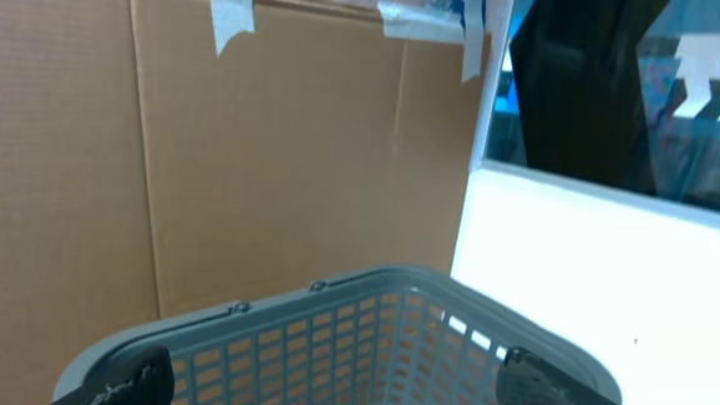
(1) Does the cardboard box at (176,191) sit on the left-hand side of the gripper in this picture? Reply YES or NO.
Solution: YES
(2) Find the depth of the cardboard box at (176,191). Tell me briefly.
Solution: It's 46.3 cm away.
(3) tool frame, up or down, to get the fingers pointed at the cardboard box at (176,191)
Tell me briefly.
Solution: It's down.
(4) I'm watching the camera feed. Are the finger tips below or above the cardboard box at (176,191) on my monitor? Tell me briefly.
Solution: In the image, the finger tips are below the cardboard box at (176,191).
